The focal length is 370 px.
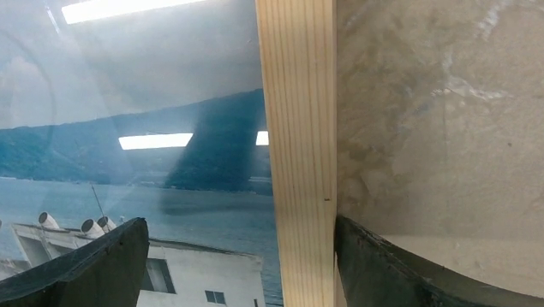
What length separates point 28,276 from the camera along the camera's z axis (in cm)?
8.1

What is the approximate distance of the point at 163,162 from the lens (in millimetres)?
151

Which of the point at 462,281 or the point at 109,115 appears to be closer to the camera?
the point at 462,281

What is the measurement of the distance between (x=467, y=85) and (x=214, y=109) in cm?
8.3

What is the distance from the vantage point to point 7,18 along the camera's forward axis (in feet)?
0.440

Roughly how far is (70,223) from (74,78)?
3.06 inches

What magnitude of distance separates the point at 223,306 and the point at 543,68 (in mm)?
161

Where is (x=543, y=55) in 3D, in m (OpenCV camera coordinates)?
(0.076, -0.028, 0.111)

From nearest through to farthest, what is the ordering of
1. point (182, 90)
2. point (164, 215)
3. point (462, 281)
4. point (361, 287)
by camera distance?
point (462, 281), point (361, 287), point (182, 90), point (164, 215)

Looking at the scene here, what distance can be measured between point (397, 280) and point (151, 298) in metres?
0.147

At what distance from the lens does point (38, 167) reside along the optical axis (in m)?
0.165

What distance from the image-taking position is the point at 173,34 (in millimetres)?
126

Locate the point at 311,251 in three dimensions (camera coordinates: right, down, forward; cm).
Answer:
(1.4, 3.7, 13.9)

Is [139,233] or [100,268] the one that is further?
[139,233]

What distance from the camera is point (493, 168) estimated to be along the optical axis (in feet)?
0.424

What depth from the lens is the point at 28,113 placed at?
152 millimetres

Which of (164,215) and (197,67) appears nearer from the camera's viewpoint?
(197,67)

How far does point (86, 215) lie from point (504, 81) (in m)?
0.177

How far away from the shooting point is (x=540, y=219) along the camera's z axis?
0.135m

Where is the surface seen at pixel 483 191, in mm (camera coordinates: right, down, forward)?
(73, 14, 134)

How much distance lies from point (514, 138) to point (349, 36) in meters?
0.062

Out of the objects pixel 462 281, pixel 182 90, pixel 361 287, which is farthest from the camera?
pixel 182 90

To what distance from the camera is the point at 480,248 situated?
0.477ft
